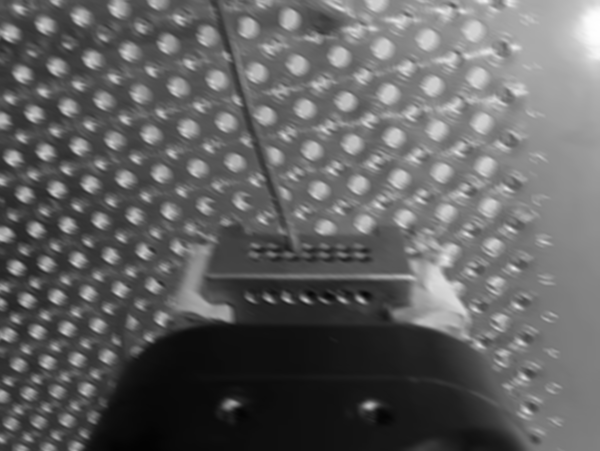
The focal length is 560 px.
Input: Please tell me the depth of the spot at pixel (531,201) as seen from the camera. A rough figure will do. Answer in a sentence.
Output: The camera is 29 cm from the spot at pixel (531,201).
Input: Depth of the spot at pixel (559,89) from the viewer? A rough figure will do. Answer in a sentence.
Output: The spot at pixel (559,89) sits about 27 cm away.
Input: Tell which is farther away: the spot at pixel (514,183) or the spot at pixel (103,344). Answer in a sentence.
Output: That would be the spot at pixel (103,344).
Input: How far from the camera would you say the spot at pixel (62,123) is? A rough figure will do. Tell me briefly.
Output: Roughly 30 cm from the viewpoint.
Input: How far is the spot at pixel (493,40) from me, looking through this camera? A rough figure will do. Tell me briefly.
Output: Roughly 27 cm.
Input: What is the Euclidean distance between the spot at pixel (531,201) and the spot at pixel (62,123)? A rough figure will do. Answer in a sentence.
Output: The distance is about 25 cm.
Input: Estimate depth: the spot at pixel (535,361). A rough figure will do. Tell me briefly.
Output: Somewhere near 31 cm.
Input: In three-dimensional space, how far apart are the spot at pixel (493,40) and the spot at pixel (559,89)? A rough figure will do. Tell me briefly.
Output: roughly 4 cm
